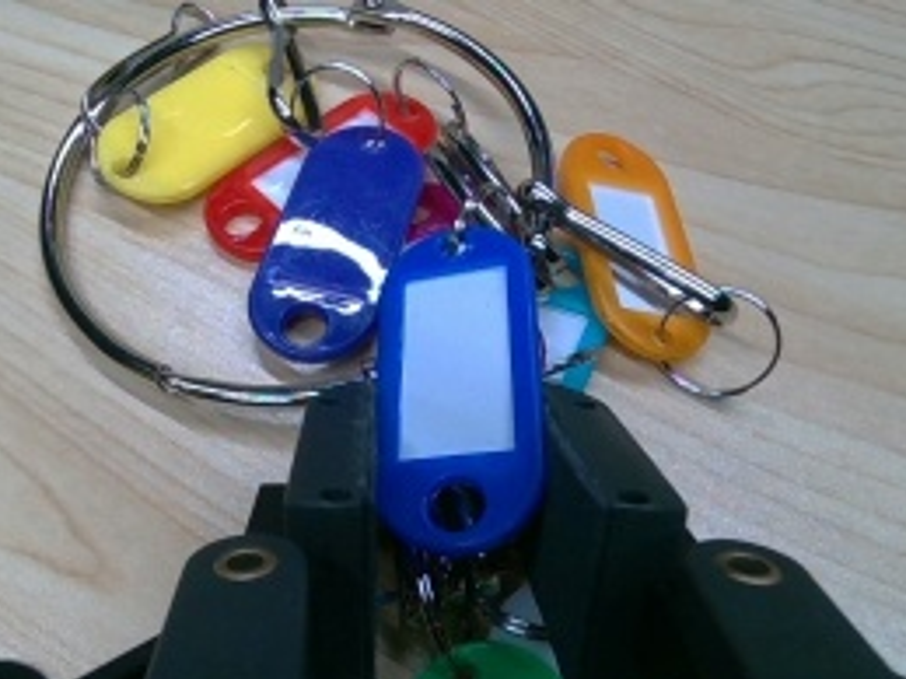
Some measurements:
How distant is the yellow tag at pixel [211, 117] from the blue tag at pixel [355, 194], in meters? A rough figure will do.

~0.03 m

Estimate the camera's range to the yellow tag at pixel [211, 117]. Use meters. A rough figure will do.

~0.14 m

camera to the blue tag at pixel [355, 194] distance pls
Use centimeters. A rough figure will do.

~13 cm

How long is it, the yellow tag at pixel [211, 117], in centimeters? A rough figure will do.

~3 cm

